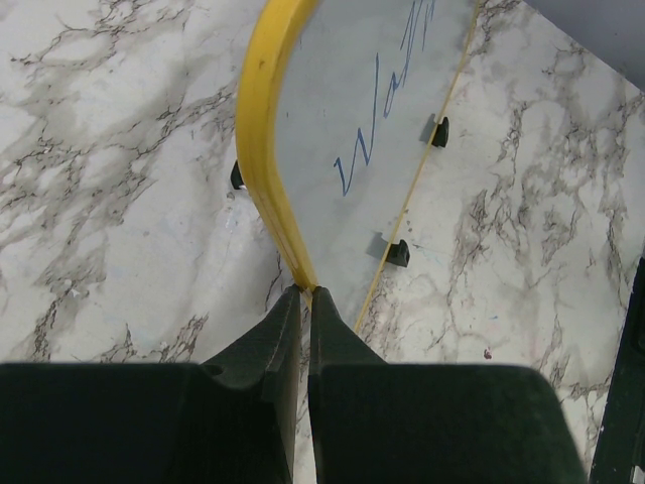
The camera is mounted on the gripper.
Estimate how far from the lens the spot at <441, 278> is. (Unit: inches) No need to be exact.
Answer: 15 inches
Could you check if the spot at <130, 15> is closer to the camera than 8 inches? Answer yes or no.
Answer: no
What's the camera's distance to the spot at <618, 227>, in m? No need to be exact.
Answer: 0.46 metres
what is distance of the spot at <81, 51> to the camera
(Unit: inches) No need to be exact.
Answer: 13 inches
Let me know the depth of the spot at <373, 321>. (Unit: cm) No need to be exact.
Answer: 35 centimetres
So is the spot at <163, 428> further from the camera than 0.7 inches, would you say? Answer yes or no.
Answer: yes
